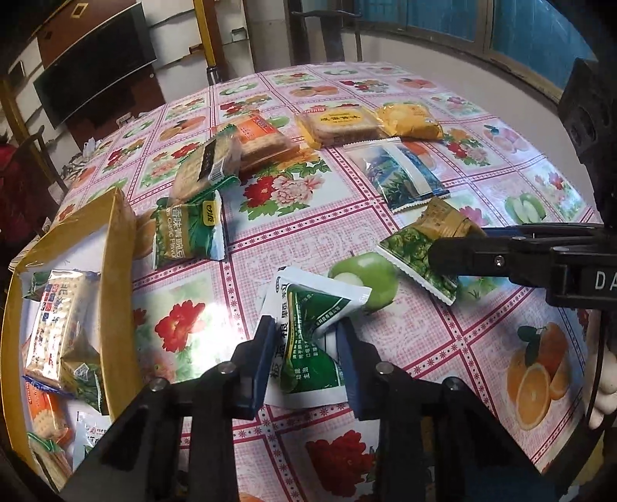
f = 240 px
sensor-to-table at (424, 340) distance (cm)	11.7
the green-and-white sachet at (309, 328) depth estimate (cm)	10.6
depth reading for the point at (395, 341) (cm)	11.9
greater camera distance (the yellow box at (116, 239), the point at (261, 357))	yellow box at (116, 239)
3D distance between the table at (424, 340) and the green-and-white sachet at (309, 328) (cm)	6.8
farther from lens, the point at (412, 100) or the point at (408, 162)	point at (412, 100)
